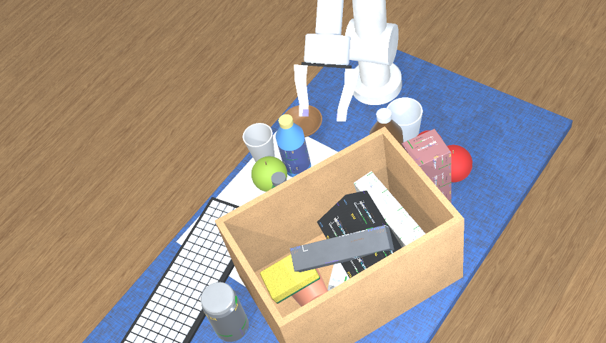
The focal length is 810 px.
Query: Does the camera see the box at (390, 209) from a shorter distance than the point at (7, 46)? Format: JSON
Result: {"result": true}
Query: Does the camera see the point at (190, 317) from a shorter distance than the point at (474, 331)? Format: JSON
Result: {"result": true}
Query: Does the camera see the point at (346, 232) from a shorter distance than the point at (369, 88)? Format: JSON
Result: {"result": true}
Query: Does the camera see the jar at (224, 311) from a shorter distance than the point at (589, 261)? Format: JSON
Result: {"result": true}
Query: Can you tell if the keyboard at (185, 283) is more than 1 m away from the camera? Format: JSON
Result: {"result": true}
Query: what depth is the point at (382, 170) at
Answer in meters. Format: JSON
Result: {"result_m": 1.67}
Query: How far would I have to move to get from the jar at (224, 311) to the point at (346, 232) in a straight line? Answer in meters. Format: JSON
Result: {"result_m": 0.27}
